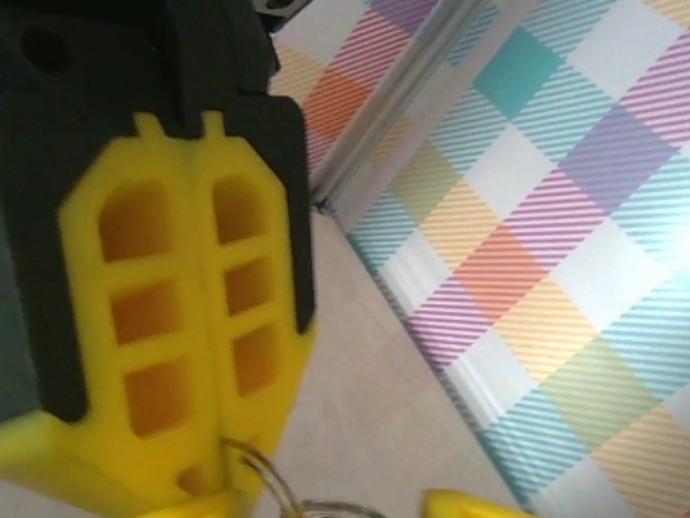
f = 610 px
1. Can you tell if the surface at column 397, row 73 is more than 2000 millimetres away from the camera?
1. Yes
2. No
2. No
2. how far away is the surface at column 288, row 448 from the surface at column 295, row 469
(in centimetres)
1.9 centimetres
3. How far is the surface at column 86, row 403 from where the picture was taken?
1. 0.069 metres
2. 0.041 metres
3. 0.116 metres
1. 0.069 metres
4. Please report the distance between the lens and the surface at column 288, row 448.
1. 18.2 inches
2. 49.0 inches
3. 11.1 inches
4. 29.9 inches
1. 18.2 inches
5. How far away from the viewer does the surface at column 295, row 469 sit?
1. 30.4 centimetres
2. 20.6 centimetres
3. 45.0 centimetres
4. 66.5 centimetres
3. 45.0 centimetres
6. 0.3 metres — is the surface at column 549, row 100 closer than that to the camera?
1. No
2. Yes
1. No
